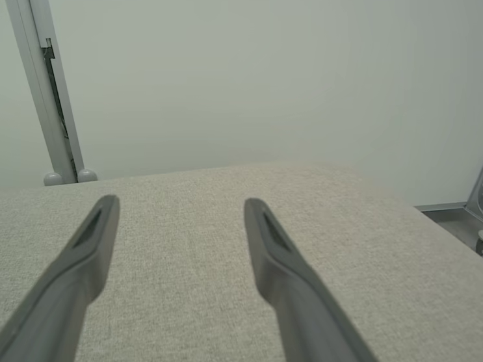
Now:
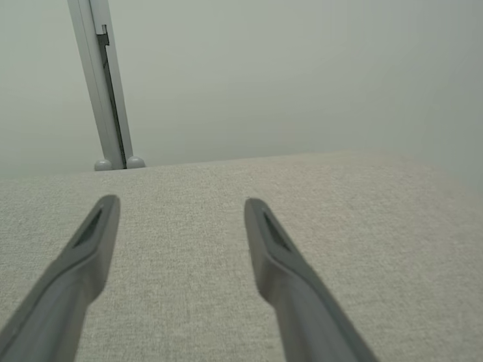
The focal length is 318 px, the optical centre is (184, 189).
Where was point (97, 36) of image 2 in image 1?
[42, 49]
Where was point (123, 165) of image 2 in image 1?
[75, 178]
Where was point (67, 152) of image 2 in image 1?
[15, 166]
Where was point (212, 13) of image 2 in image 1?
[157, 28]
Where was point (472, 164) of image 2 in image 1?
[406, 168]
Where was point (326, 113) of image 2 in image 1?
[270, 124]
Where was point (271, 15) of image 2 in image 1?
[213, 31]
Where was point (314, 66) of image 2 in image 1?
[256, 80]
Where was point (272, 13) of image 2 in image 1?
[214, 29]
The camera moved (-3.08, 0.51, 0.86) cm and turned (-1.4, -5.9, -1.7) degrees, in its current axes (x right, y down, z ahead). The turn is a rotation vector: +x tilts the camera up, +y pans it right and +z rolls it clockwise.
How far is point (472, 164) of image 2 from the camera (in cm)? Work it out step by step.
Same point in image 1: (406, 168)
Lens distortion: too large to triangulate
Depth by eye ≈ 68.0 cm
